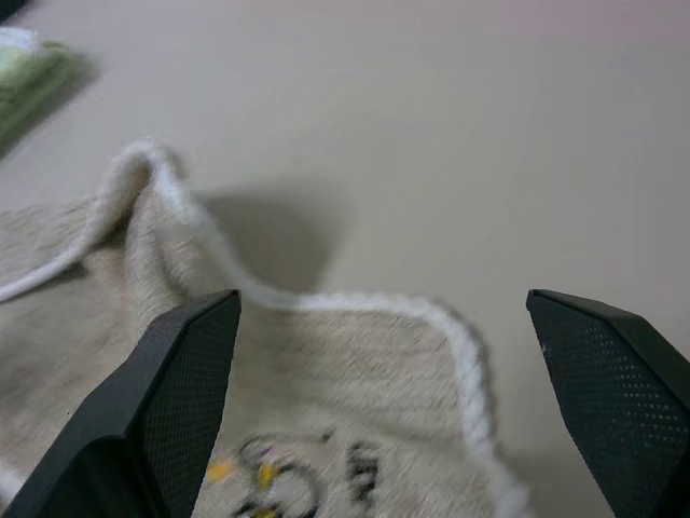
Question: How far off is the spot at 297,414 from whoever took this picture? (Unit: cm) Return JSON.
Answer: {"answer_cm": 17.2}

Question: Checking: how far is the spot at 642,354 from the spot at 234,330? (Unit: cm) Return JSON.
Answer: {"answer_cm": 7.8}

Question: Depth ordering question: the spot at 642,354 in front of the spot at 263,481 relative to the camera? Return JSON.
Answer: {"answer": true}

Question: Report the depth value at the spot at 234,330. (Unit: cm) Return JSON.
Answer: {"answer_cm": 9.8}

